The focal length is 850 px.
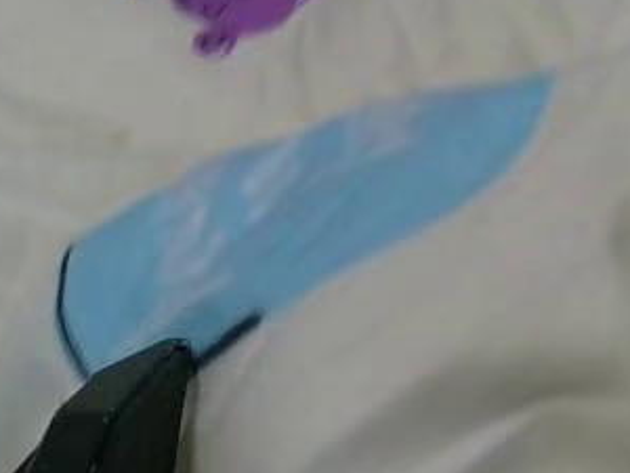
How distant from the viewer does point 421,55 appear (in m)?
0.361

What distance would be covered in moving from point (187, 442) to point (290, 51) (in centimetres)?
28.6

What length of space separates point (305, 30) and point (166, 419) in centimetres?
30.4

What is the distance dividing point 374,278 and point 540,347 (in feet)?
0.078

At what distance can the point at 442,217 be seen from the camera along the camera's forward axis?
0.108 meters

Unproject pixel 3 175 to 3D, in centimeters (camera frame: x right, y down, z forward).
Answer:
(-7.0, -1.3, 19.8)

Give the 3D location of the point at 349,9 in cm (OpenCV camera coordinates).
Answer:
(1.6, -10.3, 39.4)

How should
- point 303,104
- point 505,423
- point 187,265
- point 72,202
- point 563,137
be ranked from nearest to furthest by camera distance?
point 505,423
point 563,137
point 187,265
point 72,202
point 303,104

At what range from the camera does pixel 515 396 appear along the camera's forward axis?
3.47 inches

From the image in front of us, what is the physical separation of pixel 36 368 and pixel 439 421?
90 millimetres

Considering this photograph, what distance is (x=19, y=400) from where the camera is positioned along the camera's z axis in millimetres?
154

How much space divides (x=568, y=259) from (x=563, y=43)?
0.918ft

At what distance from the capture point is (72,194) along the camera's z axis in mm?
194

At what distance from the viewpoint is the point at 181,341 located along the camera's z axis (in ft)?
0.383

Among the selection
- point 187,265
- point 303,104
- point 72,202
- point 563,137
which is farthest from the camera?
point 303,104

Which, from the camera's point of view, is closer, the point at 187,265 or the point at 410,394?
the point at 410,394

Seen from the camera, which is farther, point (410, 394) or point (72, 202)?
point (72, 202)

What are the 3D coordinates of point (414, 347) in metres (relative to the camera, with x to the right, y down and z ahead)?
(0.011, 0.012, 0.091)

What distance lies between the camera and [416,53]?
0.363 meters

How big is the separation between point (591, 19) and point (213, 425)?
1.002 feet

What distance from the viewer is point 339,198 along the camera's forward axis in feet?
0.403

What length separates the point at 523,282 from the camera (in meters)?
0.094

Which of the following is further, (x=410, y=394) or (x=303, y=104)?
(x=303, y=104)
